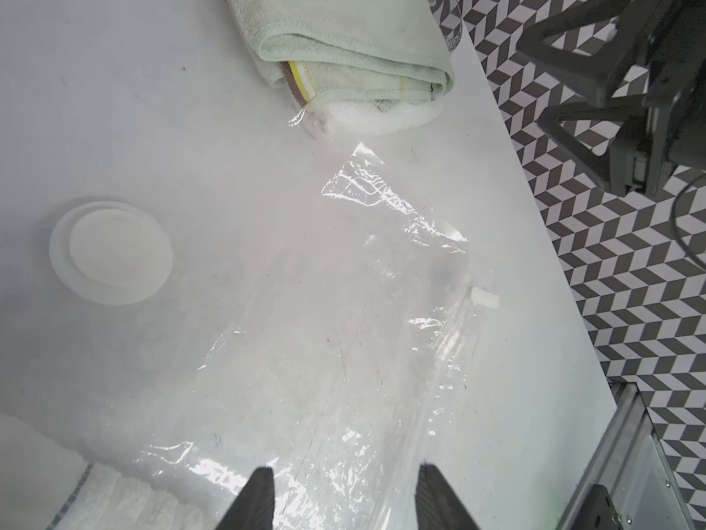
required lateral move for the fluffy pale towel at (331, 11): right
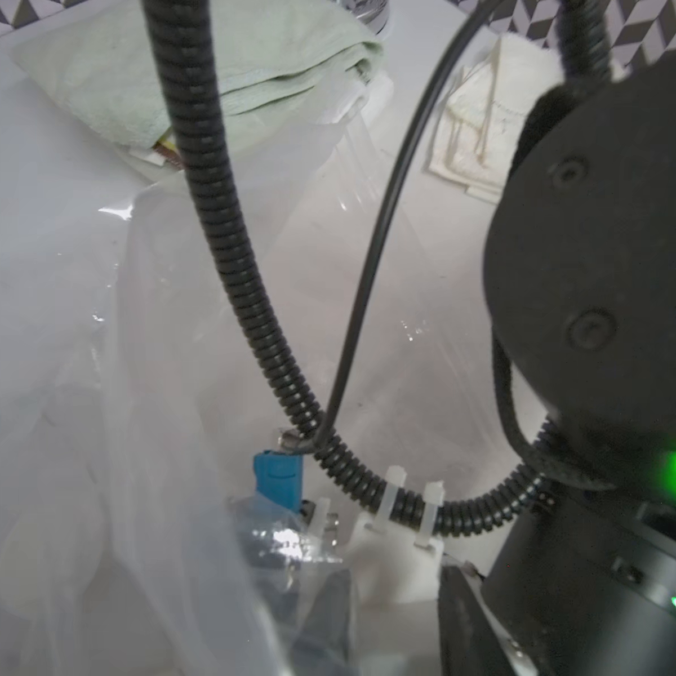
required lateral move for the towel at (281, 43): left
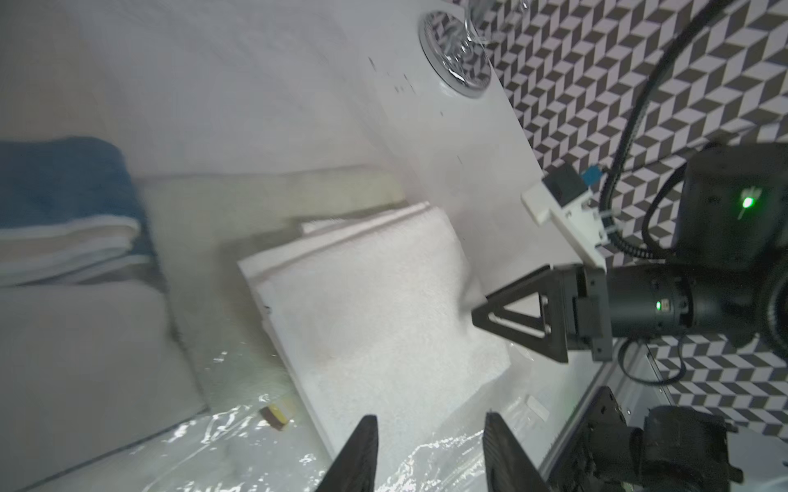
required lateral move for the white towel at (384, 351): left
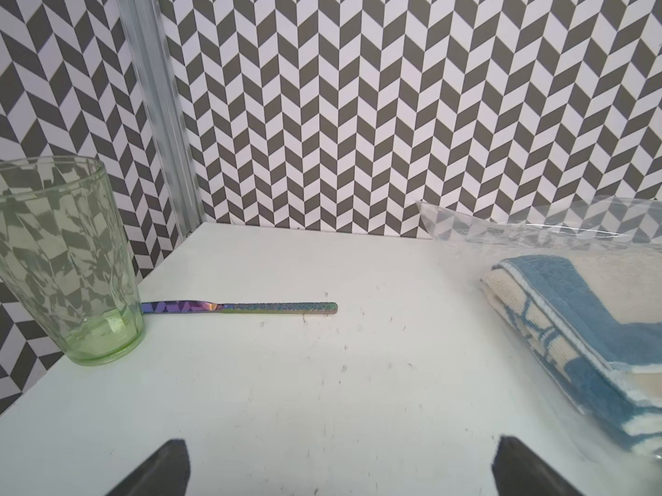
required lateral move for the blue-and-beige towel at (646, 300): right
